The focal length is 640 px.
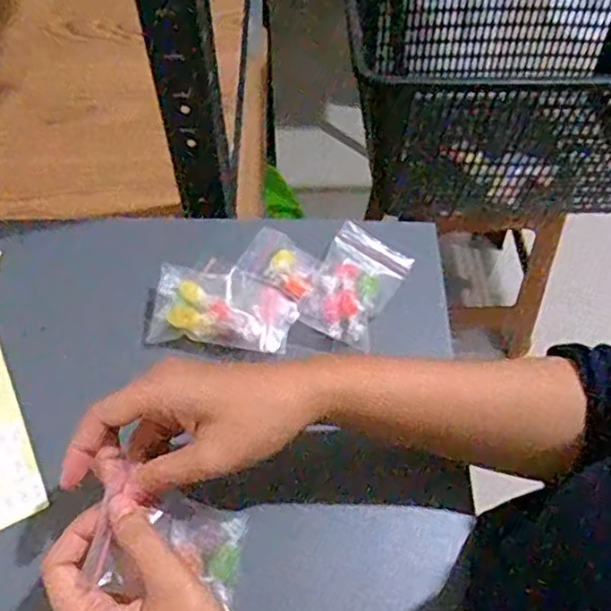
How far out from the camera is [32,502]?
0.39 metres

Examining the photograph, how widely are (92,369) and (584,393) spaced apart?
1.003ft

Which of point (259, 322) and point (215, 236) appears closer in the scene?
point (259, 322)

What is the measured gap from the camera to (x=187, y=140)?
472mm

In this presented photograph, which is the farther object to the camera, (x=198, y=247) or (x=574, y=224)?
(x=574, y=224)

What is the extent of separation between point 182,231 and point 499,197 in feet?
2.28

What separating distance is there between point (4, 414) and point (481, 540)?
0.30 metres

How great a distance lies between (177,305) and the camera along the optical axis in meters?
0.44

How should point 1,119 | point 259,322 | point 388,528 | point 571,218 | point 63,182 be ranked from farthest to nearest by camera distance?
point 571,218 → point 1,119 → point 63,182 → point 259,322 → point 388,528

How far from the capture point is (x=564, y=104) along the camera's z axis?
830 millimetres

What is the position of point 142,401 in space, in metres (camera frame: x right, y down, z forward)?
(-0.078, 0.046, 0.310)

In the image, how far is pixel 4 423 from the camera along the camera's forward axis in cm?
41.0

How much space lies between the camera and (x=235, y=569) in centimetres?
36.2

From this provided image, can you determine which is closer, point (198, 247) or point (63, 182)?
point (198, 247)

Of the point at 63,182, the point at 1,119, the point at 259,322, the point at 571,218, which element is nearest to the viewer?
the point at 259,322

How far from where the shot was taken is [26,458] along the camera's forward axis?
401 millimetres

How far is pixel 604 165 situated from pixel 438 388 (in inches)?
30.88

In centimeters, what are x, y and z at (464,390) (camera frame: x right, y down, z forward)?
(8.5, 4.5, 34.3)

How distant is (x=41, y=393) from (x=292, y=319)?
0.566 ft

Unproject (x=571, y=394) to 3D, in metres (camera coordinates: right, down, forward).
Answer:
(0.140, 0.047, 0.339)

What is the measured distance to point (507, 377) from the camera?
34.7 centimetres

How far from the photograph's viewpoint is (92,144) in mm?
627

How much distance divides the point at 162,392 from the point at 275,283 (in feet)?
0.53
